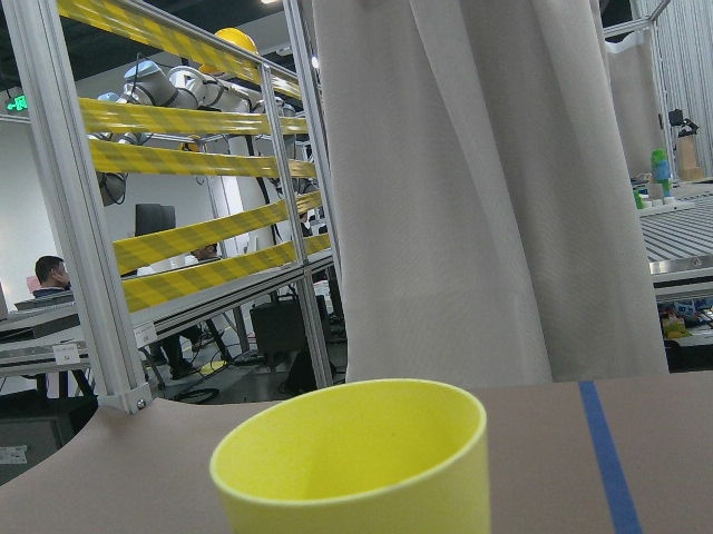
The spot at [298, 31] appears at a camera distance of 99 centimetres.
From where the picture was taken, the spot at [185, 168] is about 169 centimetres away.
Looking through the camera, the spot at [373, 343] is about 100 centimetres away.
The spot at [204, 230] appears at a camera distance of 173 centimetres.
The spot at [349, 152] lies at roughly 97 centimetres from the camera.
